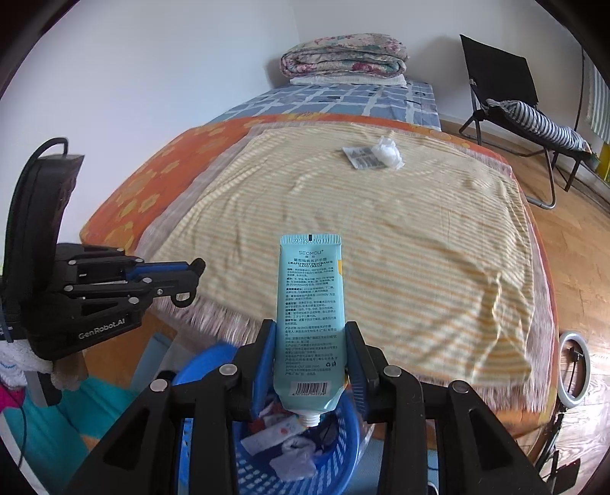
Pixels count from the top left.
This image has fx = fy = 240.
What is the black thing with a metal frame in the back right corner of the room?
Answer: It is a folding lounge chair.
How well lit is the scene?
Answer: Evenly and brightly lit
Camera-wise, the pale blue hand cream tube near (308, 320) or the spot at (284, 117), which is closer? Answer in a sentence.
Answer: It looks like the pale blue hand cream tube near (308, 320) is nearer.
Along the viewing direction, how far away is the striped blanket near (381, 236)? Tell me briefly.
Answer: Looks like 27.4 cm.
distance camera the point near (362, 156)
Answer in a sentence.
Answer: It's roughly 38.1 cm from the lens.
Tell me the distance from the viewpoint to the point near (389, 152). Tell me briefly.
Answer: 33.7 cm or so.
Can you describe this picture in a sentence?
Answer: A black gripper holds up a tube in front of a bed with layered covers, while a second black gripper reaches in from the left and a folding chair stands in the far corner.
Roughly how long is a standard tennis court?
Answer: A standard tennis court is about 24 metres long.
